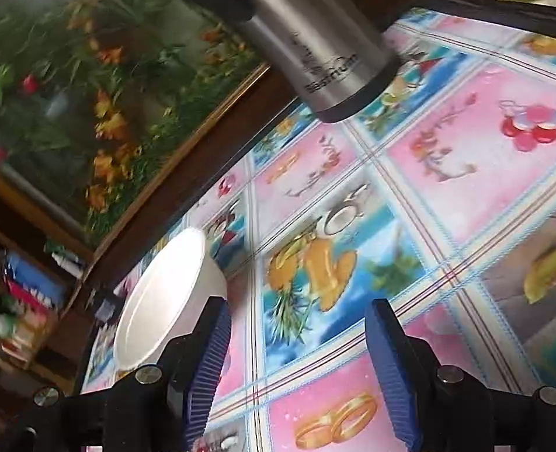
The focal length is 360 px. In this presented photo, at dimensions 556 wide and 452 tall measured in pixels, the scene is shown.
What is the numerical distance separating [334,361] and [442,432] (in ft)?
0.44

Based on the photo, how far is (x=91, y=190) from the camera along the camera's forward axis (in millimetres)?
1345

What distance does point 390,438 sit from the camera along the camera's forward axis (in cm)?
14.0

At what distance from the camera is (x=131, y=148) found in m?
1.26

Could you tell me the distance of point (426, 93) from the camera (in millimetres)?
285

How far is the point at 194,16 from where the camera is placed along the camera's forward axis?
1.05m

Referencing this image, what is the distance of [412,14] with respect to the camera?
15.94 inches

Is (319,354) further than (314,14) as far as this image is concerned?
No

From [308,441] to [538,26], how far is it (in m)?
0.35

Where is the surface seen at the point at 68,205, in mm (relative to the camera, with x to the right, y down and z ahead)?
(-922, -80, 1386)

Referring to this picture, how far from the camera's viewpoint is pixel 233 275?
34.6cm

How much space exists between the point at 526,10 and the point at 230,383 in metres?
0.41

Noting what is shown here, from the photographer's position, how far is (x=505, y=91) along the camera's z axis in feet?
0.68

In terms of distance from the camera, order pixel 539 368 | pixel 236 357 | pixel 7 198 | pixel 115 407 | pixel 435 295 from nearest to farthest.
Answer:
pixel 115 407
pixel 539 368
pixel 435 295
pixel 236 357
pixel 7 198

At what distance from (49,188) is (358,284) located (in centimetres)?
153.8

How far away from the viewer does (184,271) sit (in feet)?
1.15

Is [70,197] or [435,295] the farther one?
[70,197]

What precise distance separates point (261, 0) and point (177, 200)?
1.10 meters

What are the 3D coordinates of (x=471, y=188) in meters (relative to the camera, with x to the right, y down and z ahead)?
(0.115, -0.021, 0.191)

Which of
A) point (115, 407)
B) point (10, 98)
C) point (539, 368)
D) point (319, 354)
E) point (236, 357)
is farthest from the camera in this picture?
point (10, 98)

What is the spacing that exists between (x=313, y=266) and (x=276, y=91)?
0.98 m

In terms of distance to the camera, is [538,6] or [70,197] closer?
[538,6]

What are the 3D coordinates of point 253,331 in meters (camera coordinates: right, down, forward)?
(-0.019, 0.081, 0.268)
